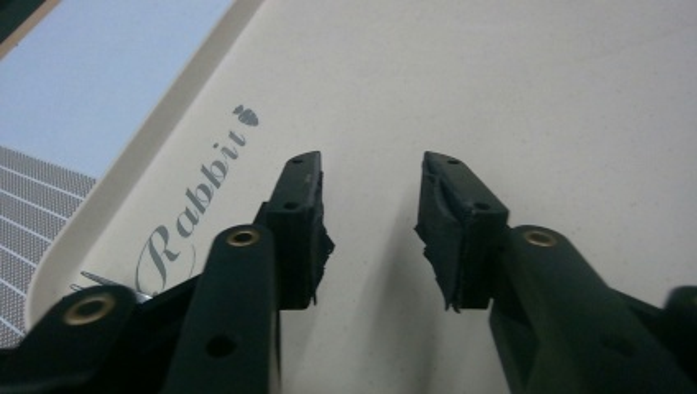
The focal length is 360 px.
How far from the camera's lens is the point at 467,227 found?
0.077 m

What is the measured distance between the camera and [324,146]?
15.8 centimetres

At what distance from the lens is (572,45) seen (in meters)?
0.148

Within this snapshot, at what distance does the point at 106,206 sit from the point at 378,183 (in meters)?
0.132

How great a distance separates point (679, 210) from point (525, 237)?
0.239 ft

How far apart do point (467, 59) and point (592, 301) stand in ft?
0.425

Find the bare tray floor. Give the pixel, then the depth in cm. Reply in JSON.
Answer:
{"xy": [526, 99], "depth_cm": 14.2}

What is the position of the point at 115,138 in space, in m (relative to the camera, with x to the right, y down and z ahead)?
(-0.136, -0.034, 0.207)

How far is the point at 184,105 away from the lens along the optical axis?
19.5 cm

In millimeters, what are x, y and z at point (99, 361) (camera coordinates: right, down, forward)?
(-35, 23, 49)

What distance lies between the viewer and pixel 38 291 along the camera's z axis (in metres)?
0.149

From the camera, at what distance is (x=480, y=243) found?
78 mm

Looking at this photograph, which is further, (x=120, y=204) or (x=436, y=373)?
(x=120, y=204)

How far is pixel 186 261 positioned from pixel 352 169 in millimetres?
79

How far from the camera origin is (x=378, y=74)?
170mm

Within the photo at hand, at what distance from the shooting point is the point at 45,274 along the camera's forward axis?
152 millimetres

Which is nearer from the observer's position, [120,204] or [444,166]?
[444,166]

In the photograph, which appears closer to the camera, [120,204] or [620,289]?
[620,289]
